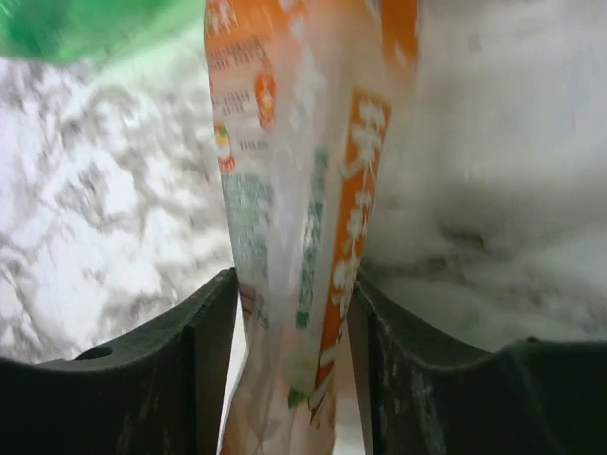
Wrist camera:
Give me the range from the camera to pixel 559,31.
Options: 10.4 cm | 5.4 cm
10.4 cm

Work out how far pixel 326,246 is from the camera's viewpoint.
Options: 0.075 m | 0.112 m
0.112 m

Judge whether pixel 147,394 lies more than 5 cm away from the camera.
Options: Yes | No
Yes

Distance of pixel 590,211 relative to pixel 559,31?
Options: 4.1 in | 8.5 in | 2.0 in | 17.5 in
2.0 in

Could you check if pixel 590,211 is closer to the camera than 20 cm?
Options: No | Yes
Yes

